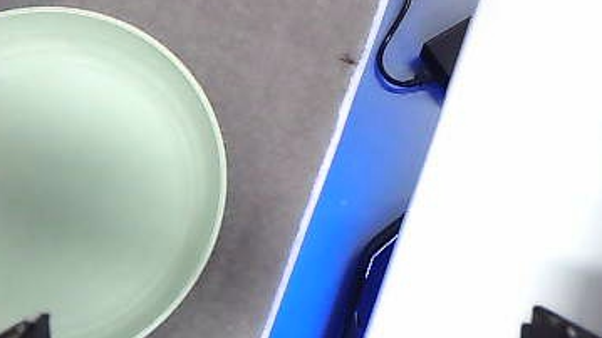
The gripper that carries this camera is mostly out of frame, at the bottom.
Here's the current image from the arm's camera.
Query: How far are you from the green plate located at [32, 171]? Measure from the fingertips.
A. 18.4 cm B. 32.5 cm
Result: B.
